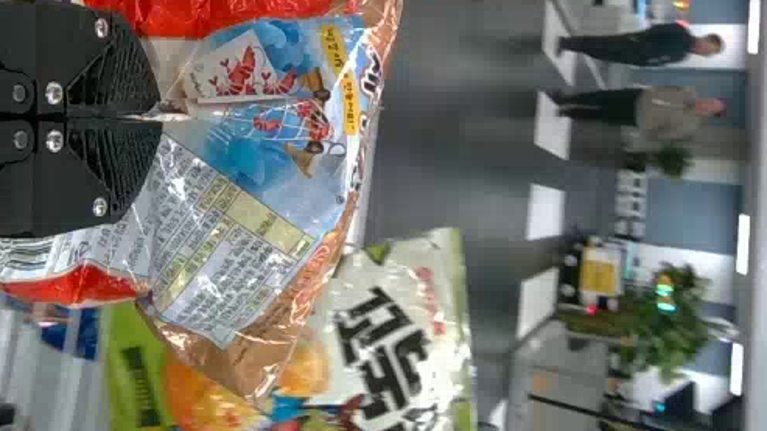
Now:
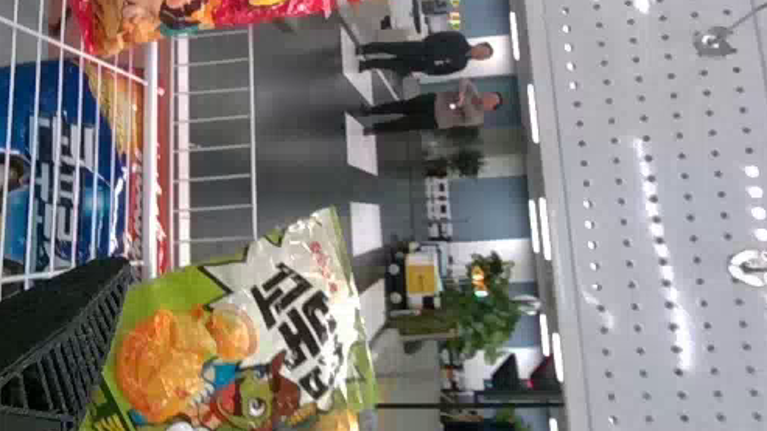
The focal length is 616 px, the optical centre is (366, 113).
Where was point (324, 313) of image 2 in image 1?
[419, 359]
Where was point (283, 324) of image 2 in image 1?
[366, 364]
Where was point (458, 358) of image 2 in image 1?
[627, 368]
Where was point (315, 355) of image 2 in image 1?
[400, 408]
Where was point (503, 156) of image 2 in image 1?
[717, 160]
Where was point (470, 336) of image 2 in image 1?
[645, 349]
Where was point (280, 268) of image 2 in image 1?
[375, 293]
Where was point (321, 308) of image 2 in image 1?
[416, 353]
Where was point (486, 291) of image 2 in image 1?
[672, 305]
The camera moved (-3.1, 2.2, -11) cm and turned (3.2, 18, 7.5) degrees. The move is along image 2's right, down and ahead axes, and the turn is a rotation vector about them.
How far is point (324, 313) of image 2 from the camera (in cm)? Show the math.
Match in image 1: (419, 359)
Lens distortion: small
Corrected for the turn = (419, 359) rotated by (-3.2, -18, -7.5) degrees = (258, 407)
Disparity in y = 407 − 313 = 94 px
Pixels from centre = 407 − 113 = 294 px
Depth = (focal length × move down − pixels from centre × move ahead) ÷ disparity = (616 × 2.2 − 294 × (-11)) ÷ 94 = (1355.2 − (-3234)) ÷ 94 = 4589.2 ÷ 94 = 48.8 cm
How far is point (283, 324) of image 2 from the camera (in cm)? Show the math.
Match in image 1: (366, 364)
Lens distortion: small
Corrected for the turn = (366, 364) rotated by (-3.2, -18, -7.5) degrees = (202, 428)
Disparity in y = 428 − 324 = 104 px
Pixels from centre = 428 − 113 = 315 px
Depth = (focal length × move down − pixels from centre × move ahead) ÷ disparity = (616 × 2.2 − 315 × (-11)) ÷ 104 = (1355.2 − (-3465)) ÷ 104 = 4820.2 ÷ 104 = 46.3 cm
